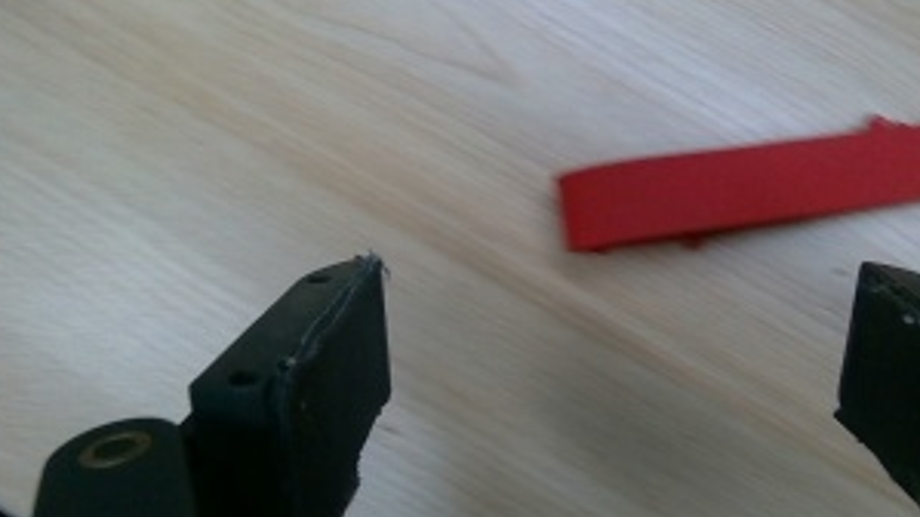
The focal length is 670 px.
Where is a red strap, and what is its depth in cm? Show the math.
Pixel: (684, 195)
Endpoints: (801, 142), (813, 215)
Span in the image = √((813 − 801)² + (215 − 142)²) = 74 px
True span ≈ 1.6 cm
Distance = focal length × true span ÷ span in the image = 670 × 1.6 ÷ 74 = 14.5 cm
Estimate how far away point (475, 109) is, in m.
0.150
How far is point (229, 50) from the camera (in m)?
0.150
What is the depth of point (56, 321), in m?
0.143
